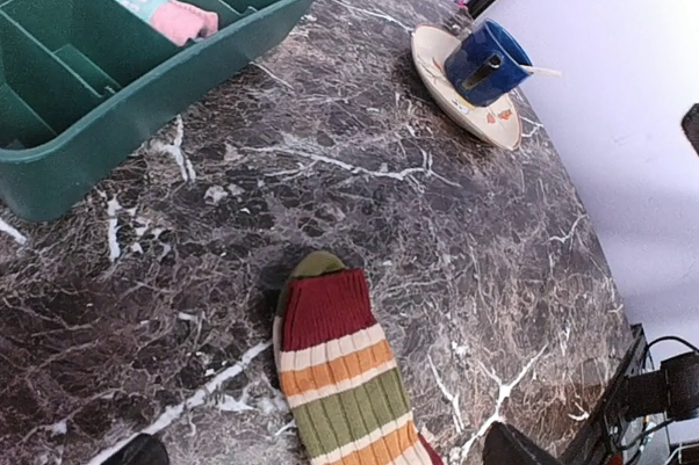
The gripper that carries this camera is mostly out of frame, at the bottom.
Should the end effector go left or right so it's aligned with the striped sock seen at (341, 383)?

For the striped sock seen at (341, 383), it's right.

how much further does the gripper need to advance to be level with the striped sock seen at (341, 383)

The striped sock seen at (341, 383) is 115 millimeters ahead.

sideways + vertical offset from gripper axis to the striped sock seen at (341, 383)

Aligning the claw with the striped sock seen at (341, 383) in the gripper's frame takes 12 millimeters to the right and 84 millimeters down.

